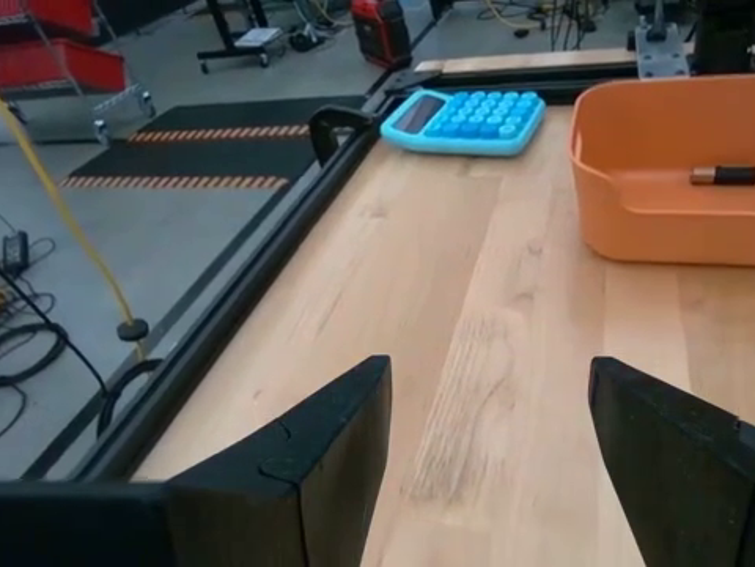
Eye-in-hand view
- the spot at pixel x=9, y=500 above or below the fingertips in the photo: Below.
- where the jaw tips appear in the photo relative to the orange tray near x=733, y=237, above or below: Below.
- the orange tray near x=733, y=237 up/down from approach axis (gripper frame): 0.9 inches down.
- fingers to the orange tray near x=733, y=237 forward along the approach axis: 8.4 inches.
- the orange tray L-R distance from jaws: 6.4 inches right.
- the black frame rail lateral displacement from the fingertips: 6.5 inches left.
